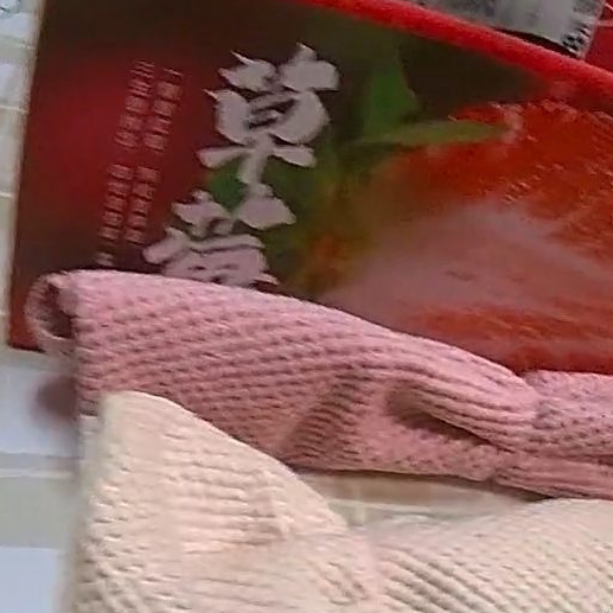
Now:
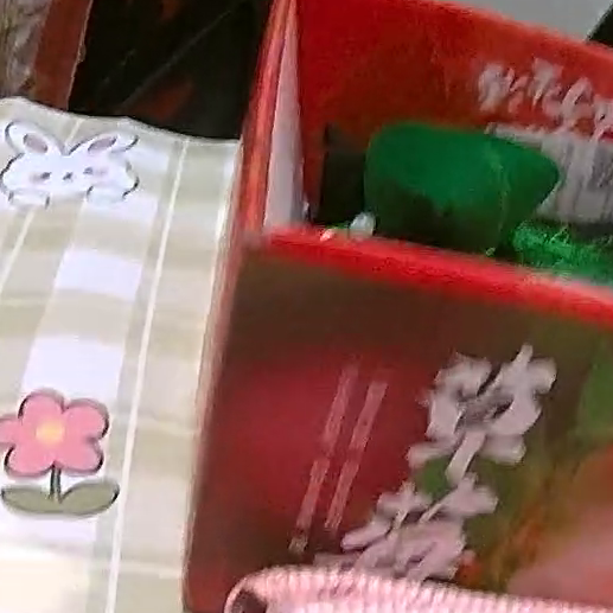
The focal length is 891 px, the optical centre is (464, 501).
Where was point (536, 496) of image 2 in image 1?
[330, 208]
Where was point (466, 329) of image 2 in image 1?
[256, 34]
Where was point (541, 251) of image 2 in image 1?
hidden
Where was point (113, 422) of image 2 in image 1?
out of view
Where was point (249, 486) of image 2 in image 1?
[57, 194]
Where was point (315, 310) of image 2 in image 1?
[113, 8]
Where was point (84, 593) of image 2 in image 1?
out of view
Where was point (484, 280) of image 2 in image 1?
out of view
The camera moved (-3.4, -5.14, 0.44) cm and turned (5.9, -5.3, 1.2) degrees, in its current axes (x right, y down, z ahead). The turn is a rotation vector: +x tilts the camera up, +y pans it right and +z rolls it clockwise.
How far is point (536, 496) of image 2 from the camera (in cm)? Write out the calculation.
Match in image 1: (330, 208)
Lens distortion: too large to triangulate
Estimated depth ≈ 22.7 cm
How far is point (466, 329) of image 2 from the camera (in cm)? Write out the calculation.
Match in image 1: (256, 34)
Lens distortion: too large to triangulate
Estimated depth ≈ 18.6 cm
